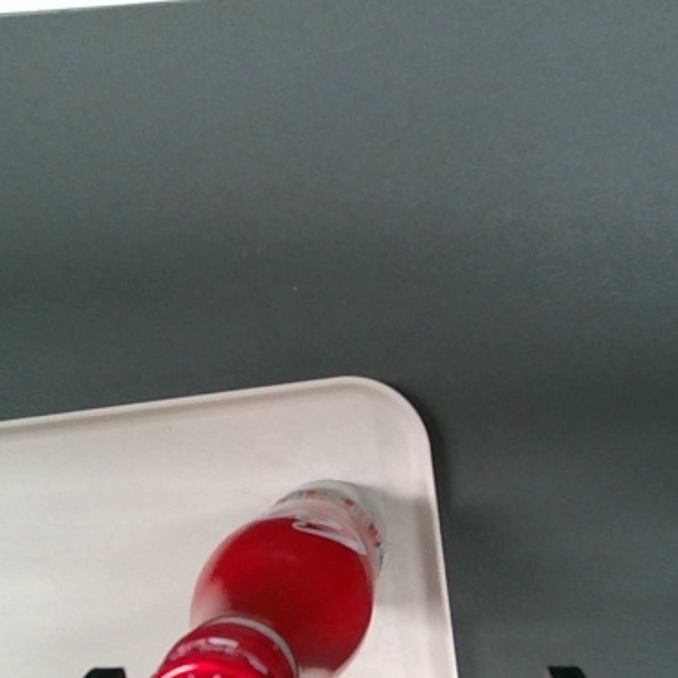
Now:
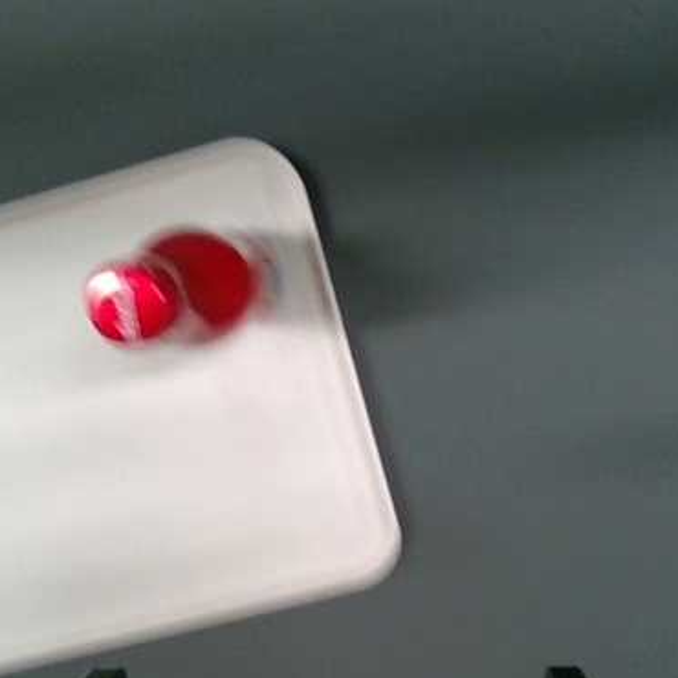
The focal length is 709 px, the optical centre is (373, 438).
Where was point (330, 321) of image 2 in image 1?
[436, 610]
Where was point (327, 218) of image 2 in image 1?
[448, 482]
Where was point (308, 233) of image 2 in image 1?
[424, 498]
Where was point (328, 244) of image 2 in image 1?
[446, 514]
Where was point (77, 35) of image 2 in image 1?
[180, 232]
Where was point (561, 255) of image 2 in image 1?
out of view
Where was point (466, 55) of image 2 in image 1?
[645, 313]
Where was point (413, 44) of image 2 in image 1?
[582, 292]
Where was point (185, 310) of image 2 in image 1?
out of view
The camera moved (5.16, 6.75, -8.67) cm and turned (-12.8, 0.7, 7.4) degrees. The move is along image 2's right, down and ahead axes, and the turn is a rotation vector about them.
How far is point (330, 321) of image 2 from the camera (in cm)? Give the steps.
Match in image 1: (436, 610)
Lens distortion: small
With the camera's turn undone = (436, 610) rotated by (12.8, -0.7, -7.4) degrees = (437, 440)
Disparity in y = 440 − 321 = 119 px
Pixels from centre = 440 − 438 = 2 px
Depth = (focal length × move down − pixels from centre × move ahead) / disparity = (709 × 6.75 − 2 × (-8.67)) / 119 = (4785.75 − (-17.34)) / 119 = 4803.09 / 119 = 40.4 cm
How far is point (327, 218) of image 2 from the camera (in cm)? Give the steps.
Match in image 1: (448, 482)
Lens distortion: small
With the camera's turn undone = (448, 482) rotated by (12.8, -0.7, -7.4) degrees = (435, 313)
Disparity in x = 435 − 327 = 108 px
Pixels from centre = 435 − 373 = 62 px
Depth = (focal length × move right − pixels from centre × move ahead) / disparity = (709 × 5.16 − 62 × (-8.67)) / 108 = (3658.44 − (-537.54)) / 108 = 4195.98 / 108 = 38.9 cm
